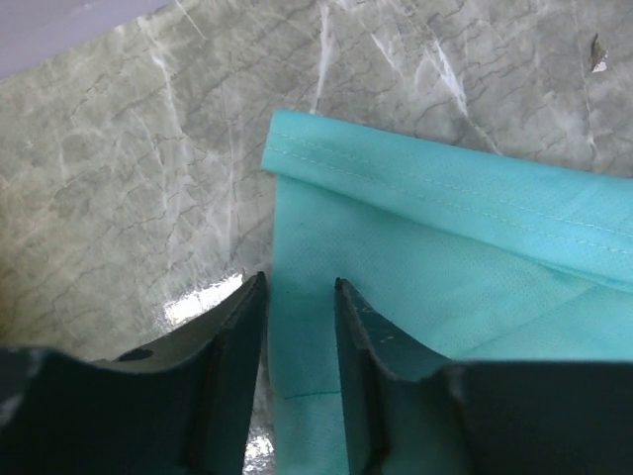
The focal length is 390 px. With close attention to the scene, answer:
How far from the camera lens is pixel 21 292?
0.153 m

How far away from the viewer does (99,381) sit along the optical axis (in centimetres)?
3.2

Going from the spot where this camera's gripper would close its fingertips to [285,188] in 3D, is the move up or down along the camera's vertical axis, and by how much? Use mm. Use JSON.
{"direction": "up", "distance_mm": 38}

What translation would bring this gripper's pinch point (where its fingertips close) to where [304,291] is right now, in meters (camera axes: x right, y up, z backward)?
(0.002, -0.003, -0.005)

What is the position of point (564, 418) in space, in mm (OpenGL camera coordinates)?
(20, -14, -31)

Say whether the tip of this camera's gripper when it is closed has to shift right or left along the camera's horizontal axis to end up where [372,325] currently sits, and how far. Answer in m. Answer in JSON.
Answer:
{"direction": "right", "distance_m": 0.020}

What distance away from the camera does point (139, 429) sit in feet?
0.130

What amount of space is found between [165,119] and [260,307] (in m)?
0.092

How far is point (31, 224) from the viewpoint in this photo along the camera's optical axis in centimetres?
15.2

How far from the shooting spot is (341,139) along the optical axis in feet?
0.481

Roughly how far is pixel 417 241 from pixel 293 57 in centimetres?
8.8

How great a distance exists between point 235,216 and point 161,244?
32 mm

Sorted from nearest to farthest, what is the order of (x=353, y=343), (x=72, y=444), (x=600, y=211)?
(x=72, y=444) → (x=353, y=343) → (x=600, y=211)

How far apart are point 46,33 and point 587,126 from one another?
0.718ft

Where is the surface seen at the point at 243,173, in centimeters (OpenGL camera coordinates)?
(-2.8, 2.6, -15.3)

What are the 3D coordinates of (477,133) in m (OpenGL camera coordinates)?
(0.065, 0.043, -0.154)

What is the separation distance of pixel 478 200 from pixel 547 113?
4.9 centimetres

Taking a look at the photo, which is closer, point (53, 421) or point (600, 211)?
point (53, 421)

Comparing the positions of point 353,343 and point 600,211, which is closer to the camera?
point 353,343

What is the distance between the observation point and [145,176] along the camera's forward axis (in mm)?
153

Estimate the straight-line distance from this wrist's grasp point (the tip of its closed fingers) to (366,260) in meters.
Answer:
0.028

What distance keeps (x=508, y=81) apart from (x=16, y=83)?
19.6 centimetres

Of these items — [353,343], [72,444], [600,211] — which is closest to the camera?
[72,444]

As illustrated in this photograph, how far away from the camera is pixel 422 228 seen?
0.153 m

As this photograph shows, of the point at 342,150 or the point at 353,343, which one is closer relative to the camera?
the point at 353,343

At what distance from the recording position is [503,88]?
154 millimetres

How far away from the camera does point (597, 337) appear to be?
0.507ft
